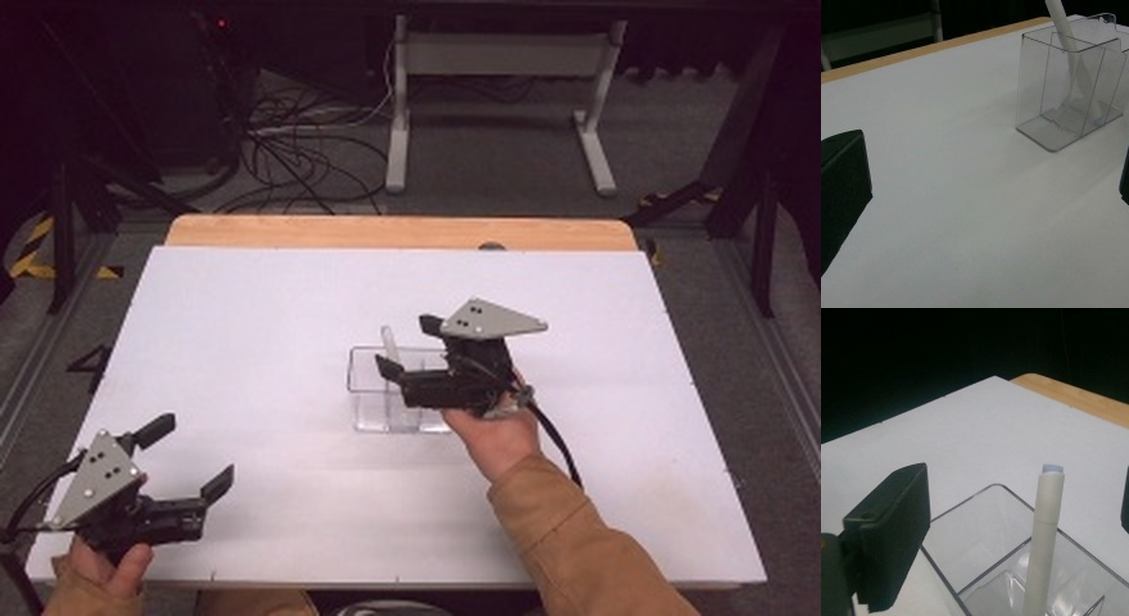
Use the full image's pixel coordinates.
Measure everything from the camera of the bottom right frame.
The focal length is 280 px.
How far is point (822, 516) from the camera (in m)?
0.309
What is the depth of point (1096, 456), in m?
0.356
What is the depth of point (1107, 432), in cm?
39.4
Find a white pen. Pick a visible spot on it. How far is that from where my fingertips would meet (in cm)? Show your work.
Where the fingertips would meet: pixel (1018, 478), depth ~ 11.2 cm
White pen: pixel (1045, 533), depth ~ 14.0 cm
Forward = object depth - fingertip depth = 14.0 - 11.2 = 2.8 cm
Right of the fingertips ~ 1.5 cm
Down from the fingertips ~ 2.9 cm
Distance = sqrt(forward**2 + right**2 + down**2) = sqrt(2.8**2 + 1.5**2 + 2.9**2) = 4.3 cm
